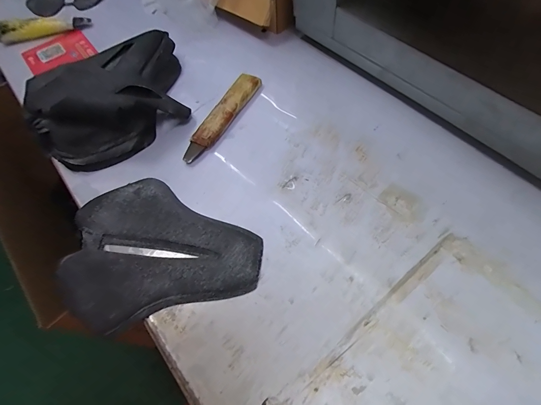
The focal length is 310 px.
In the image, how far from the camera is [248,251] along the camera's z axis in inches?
14.61

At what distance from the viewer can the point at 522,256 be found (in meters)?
0.352

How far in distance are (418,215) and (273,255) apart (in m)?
0.188

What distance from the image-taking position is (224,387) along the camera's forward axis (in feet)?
1.015

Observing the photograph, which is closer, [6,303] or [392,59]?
[392,59]

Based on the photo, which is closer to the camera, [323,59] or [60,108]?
[60,108]

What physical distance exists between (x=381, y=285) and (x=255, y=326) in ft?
0.482

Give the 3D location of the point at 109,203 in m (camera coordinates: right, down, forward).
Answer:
(-0.217, 0.001, 0.419)

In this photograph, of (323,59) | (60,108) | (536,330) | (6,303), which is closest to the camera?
(536,330)

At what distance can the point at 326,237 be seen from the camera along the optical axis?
382 mm

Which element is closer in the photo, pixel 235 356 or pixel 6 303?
pixel 235 356

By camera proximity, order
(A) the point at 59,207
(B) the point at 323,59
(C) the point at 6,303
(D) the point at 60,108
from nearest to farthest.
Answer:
(D) the point at 60,108, (B) the point at 323,59, (A) the point at 59,207, (C) the point at 6,303

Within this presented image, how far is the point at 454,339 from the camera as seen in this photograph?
31.7 centimetres

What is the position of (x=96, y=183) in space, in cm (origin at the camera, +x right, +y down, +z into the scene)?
(-25.0, -2.8, 44.6)

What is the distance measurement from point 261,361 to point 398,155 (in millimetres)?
317

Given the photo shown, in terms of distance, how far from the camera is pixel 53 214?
1110mm

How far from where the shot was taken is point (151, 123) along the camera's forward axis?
18.67 inches

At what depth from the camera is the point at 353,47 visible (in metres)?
0.487

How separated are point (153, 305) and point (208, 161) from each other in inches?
8.25

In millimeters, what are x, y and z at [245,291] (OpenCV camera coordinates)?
(-28, 102, 355)

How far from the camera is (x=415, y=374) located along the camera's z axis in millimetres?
305

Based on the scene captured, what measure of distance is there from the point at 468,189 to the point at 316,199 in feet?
0.639

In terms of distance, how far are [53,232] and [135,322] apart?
1.060 m
